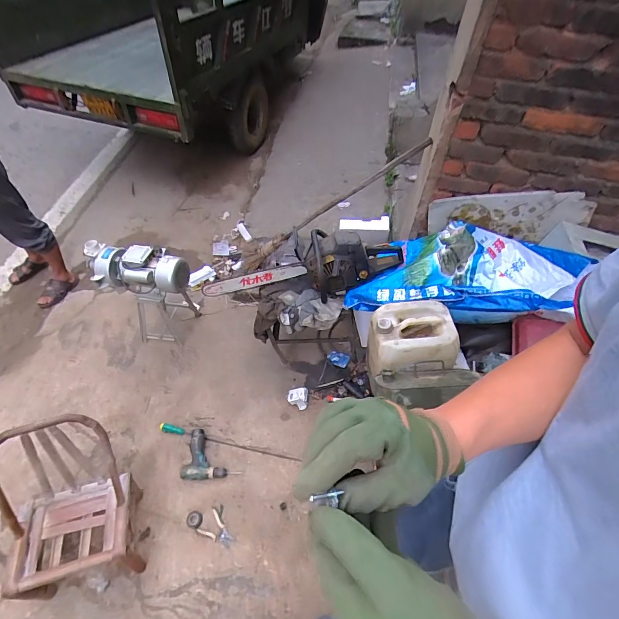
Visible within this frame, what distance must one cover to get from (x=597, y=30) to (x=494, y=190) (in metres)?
0.513

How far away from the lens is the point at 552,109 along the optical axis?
1.160 m

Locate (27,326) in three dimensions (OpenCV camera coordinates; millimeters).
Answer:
(-1585, 98, 2071)

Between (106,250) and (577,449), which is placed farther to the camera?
(106,250)

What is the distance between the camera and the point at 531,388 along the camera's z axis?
14.30 inches

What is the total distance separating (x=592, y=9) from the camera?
95.3 centimetres

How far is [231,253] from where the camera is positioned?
246.3cm

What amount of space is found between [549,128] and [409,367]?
900mm

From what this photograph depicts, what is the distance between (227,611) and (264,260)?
158.3 centimetres

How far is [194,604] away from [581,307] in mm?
1442

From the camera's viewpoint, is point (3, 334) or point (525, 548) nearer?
point (525, 548)

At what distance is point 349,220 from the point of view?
6.764 ft

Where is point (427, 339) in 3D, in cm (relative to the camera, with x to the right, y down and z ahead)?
(38.2, 9.7, 119.7)

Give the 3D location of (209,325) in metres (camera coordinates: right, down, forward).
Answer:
(-0.535, 0.087, 1.973)

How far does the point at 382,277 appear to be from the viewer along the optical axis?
141.8cm

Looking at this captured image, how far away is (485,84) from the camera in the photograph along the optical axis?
3.729 feet

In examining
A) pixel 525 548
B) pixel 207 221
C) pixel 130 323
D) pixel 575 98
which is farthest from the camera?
pixel 207 221

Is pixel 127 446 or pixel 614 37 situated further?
pixel 127 446

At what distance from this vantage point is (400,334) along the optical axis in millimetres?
1231

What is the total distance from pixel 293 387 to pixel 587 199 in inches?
53.67

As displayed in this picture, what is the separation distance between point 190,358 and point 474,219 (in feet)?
4.754

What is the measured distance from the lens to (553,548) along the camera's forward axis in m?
0.301

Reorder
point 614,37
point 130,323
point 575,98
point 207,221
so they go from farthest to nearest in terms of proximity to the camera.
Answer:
point 207,221 > point 130,323 > point 575,98 > point 614,37
